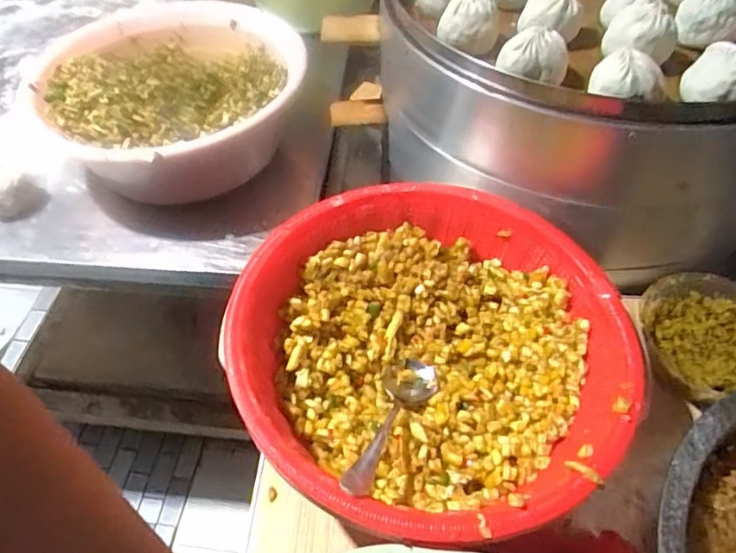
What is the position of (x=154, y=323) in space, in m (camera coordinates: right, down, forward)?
(-0.515, 0.114, 1.348)

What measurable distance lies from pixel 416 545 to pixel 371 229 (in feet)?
1.02

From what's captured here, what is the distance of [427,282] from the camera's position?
56.5cm

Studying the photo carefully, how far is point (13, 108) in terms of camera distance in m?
0.84

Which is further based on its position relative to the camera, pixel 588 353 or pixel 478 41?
pixel 478 41

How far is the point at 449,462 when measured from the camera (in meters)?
0.47

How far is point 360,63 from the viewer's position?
1.07m

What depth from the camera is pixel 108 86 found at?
691 millimetres

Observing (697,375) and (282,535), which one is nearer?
(282,535)

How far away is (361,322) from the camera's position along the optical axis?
0.54 m

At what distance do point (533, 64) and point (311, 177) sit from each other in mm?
527

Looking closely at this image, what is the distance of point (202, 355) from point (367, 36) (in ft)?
2.97

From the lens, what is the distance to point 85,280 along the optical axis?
68.2 cm

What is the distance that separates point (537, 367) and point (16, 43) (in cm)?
103.9

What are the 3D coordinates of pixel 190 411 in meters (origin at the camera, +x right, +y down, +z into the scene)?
(-0.362, 0.273, 1.142)

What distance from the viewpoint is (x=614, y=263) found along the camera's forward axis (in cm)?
61.5

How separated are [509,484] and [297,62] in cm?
55.2

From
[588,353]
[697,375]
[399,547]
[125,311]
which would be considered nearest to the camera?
[399,547]

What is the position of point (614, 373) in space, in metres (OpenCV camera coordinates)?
(0.192, 0.076, 0.450)

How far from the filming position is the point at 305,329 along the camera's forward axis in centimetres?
51.2

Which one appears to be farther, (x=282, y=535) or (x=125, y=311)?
(x=125, y=311)

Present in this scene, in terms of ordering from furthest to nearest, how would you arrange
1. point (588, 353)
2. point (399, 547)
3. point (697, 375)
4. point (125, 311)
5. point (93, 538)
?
point (125, 311) → point (697, 375) → point (588, 353) → point (399, 547) → point (93, 538)

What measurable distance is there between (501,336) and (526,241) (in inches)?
3.74
